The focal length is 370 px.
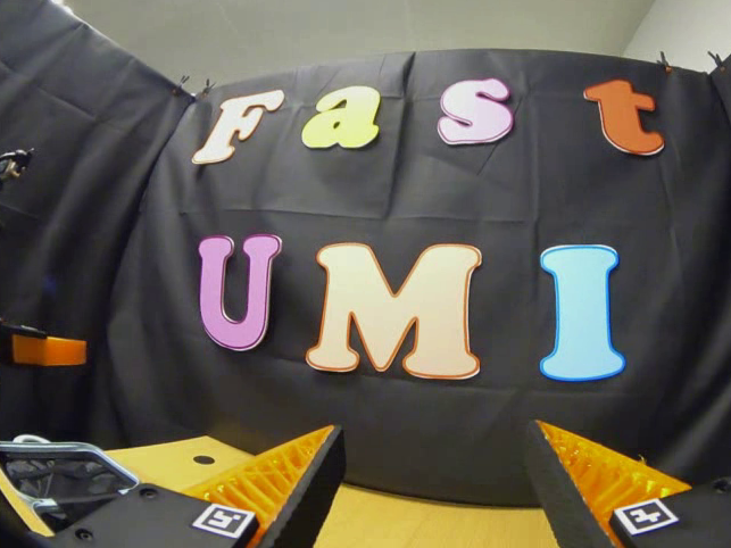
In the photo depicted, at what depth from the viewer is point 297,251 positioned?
33.03 inches

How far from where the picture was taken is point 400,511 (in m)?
0.609

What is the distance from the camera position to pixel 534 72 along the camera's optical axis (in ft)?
2.533

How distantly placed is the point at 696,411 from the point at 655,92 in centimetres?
94.3

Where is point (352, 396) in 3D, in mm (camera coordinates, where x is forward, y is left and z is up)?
(716, 34, -287)

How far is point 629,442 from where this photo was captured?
19.48 inches

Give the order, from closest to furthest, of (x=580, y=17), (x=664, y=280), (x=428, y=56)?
(x=664, y=280) → (x=428, y=56) → (x=580, y=17)

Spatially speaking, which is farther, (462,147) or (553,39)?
(553,39)

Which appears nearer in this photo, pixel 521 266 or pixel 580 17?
pixel 521 266

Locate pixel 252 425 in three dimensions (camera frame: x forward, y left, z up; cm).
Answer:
(80.1, 29.7, -42.1)

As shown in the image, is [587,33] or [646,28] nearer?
[646,28]

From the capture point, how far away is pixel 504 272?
67.5 cm

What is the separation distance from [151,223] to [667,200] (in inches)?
58.25

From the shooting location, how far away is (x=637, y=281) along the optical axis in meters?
0.566

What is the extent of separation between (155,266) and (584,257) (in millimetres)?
1177

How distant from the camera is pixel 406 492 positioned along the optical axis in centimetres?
65.2

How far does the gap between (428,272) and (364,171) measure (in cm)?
33.3

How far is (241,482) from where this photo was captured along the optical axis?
0.101 meters

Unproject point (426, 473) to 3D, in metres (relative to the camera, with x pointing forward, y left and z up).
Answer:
(0.637, -0.104, -0.470)

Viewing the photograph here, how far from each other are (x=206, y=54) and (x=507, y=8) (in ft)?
7.837

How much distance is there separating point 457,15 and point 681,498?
8.609 ft

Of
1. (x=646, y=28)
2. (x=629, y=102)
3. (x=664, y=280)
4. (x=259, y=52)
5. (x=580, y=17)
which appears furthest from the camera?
(x=259, y=52)

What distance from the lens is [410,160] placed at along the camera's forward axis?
32.25 inches
